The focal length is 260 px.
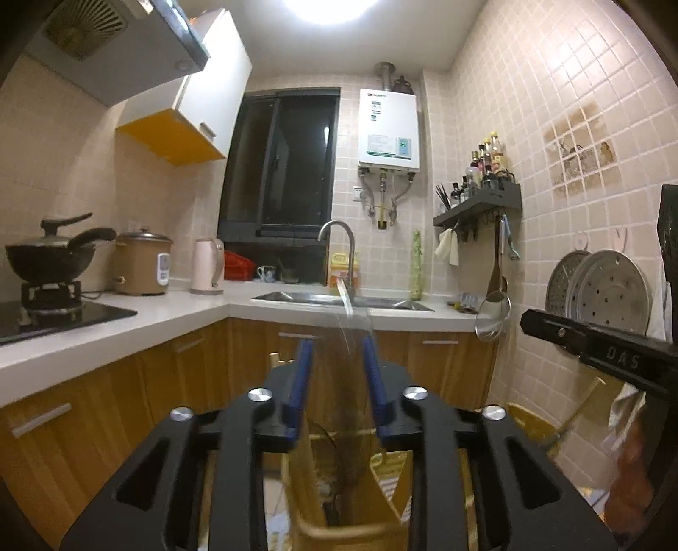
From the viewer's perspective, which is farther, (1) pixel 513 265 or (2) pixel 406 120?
(2) pixel 406 120

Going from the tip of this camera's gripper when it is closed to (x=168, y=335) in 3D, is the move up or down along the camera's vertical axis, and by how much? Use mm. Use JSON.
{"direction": "down", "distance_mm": 93}

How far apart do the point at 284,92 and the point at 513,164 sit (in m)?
1.505

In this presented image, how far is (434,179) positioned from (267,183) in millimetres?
984

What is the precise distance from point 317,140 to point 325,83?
0.466 m

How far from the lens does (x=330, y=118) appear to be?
1.466m

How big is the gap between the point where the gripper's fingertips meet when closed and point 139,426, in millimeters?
580

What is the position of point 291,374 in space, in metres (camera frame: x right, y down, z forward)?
(-0.019, 0.037, 0.097)

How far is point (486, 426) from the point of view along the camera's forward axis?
0.062m

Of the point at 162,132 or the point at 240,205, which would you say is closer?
the point at 162,132

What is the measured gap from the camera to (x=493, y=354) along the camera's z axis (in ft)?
2.835

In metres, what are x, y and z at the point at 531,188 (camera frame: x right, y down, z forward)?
(0.660, -0.317, 0.680)

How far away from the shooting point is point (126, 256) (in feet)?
2.390

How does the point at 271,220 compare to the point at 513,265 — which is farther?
the point at 271,220

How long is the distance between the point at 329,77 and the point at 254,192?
3.204 ft

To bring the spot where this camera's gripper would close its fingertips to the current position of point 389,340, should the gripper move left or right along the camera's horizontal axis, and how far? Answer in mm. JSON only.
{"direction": "right", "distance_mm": 170}

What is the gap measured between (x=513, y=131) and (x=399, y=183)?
0.748 m

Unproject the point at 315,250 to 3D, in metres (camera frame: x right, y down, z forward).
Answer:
(-0.136, -0.175, 1.489)

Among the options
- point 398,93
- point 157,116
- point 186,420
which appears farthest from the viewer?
point 398,93

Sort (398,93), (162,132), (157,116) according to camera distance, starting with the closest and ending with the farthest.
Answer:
(157,116) < (162,132) < (398,93)

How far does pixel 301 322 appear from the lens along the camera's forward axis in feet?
2.825

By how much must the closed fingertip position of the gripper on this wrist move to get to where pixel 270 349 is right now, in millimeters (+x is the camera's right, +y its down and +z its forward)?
(-242, 209, 746)

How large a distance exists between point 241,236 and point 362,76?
138.0cm

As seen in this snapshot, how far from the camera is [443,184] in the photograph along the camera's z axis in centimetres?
125.7

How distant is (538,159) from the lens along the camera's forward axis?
2.000 feet

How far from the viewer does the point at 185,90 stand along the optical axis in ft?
2.175

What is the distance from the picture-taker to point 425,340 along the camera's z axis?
2.836ft
